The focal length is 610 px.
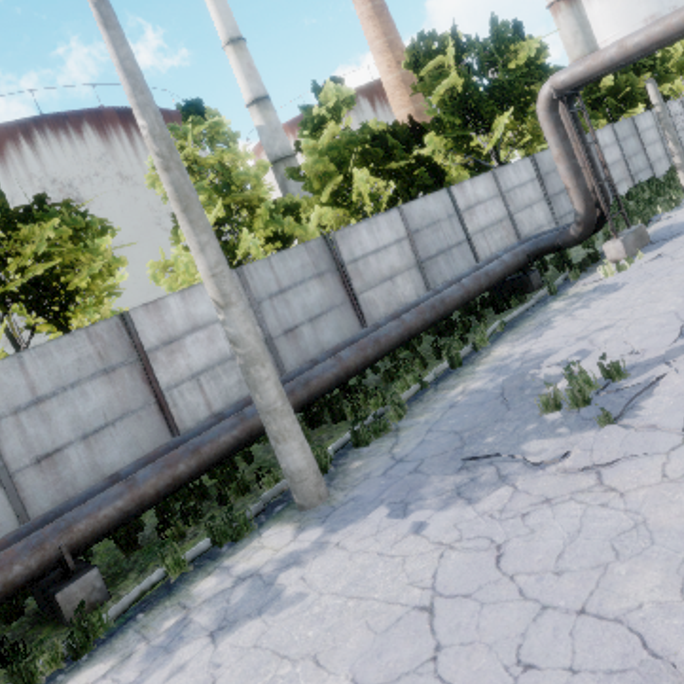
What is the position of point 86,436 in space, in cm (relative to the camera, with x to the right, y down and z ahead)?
(-470, 166, 1214)

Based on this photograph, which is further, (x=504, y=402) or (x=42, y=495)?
(x=42, y=495)

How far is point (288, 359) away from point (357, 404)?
9.05 ft

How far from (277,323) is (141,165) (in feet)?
236

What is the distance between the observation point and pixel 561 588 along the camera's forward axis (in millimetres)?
5206

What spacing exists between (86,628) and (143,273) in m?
73.1

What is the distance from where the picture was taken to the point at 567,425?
7.95 m

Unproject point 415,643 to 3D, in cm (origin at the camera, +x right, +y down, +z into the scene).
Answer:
(65, 248, 544)

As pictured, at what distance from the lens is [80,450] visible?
475 inches

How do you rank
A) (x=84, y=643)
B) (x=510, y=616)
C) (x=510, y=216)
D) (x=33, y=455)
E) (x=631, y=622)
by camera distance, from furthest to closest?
(x=510, y=216) → (x=33, y=455) → (x=84, y=643) → (x=510, y=616) → (x=631, y=622)

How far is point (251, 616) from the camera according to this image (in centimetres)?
710

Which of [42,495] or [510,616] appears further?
[42,495]

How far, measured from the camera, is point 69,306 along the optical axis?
15.6 m

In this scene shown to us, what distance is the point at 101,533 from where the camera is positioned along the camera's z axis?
932 centimetres

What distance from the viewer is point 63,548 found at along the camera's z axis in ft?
29.2

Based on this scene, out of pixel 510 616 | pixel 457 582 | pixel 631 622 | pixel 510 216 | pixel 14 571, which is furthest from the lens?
pixel 510 216

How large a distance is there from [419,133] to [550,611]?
23.7 meters

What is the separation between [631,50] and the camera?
13.2 meters

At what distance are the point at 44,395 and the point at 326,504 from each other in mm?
5973

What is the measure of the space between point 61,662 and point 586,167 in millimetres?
15703

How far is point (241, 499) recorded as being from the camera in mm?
10874

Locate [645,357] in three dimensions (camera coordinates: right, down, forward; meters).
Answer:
(4.62, 0.21, 8.92)

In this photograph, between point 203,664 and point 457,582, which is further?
point 203,664
